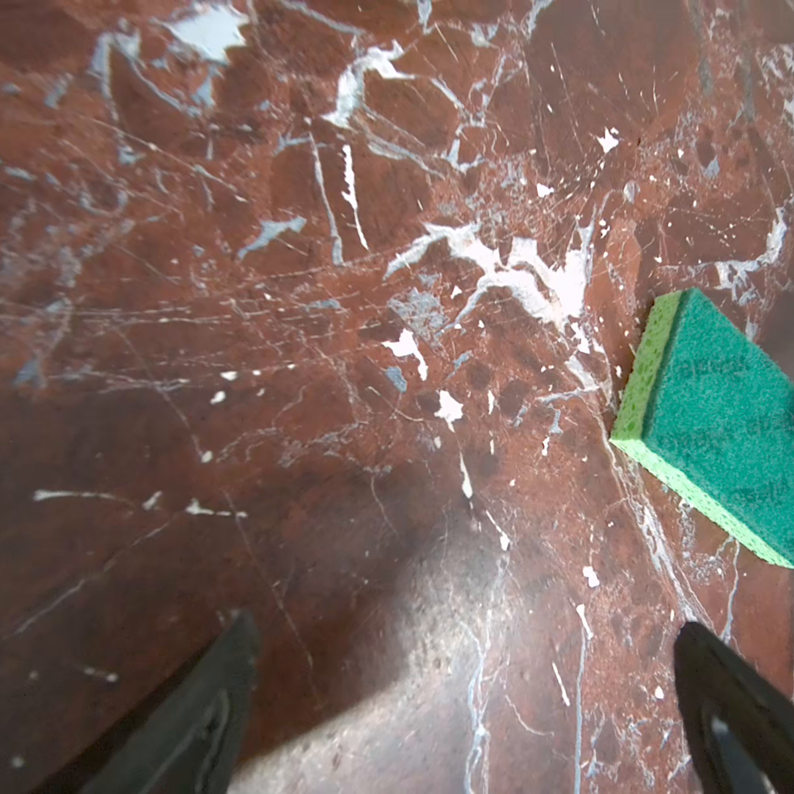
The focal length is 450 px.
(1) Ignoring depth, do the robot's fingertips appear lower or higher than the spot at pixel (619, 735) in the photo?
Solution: higher
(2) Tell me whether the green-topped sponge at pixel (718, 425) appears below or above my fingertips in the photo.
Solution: above
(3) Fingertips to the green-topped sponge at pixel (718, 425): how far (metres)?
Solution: 0.143 metres
